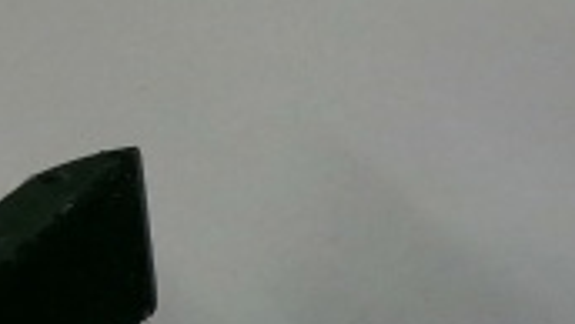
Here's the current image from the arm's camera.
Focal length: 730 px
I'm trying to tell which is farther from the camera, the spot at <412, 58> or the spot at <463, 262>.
the spot at <412, 58>
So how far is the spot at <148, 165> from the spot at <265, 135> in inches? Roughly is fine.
1 inch
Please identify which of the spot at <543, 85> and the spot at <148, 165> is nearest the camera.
the spot at <543, 85>
